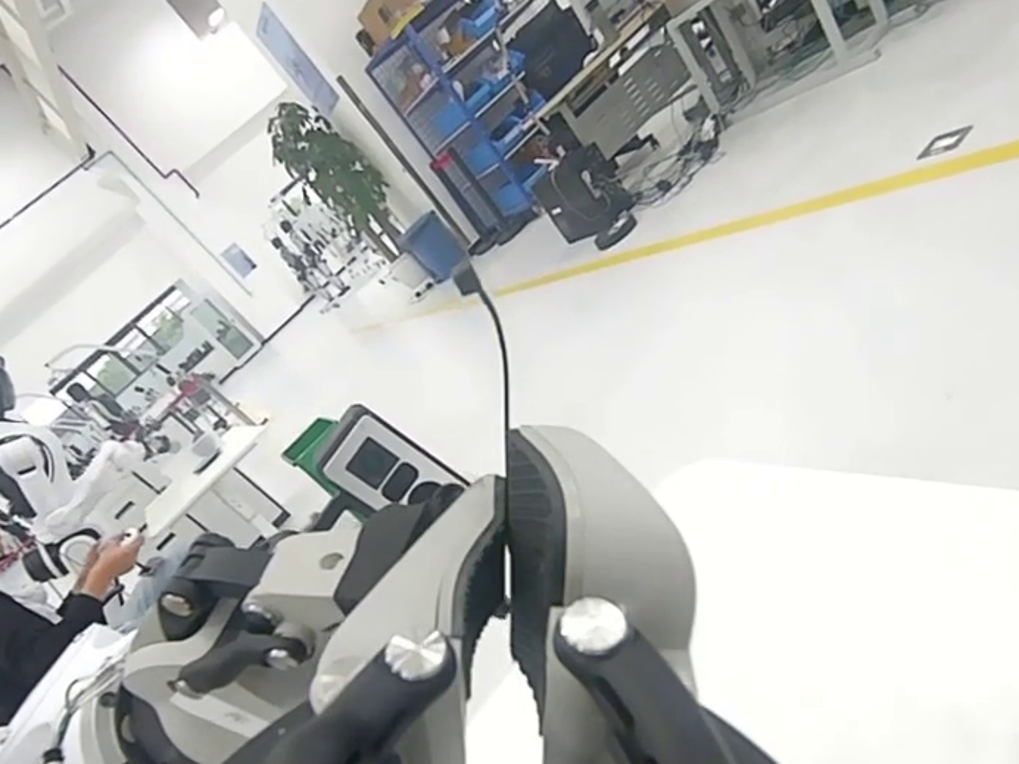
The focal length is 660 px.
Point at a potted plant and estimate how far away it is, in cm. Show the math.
Position in the image: (305, 144)
Edges: (272, 115), (392, 224)
Span in the image = √((392 − 272)² + (224 − 115)²) = 162 px
True span ≈ 121.7 cm
Distance from the camera = focal length × true span ÷ span in the image = 660 × 121.7 ÷ 162 = 495.8 cm
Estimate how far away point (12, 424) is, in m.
2.360
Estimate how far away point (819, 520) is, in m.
0.438
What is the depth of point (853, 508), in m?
0.425
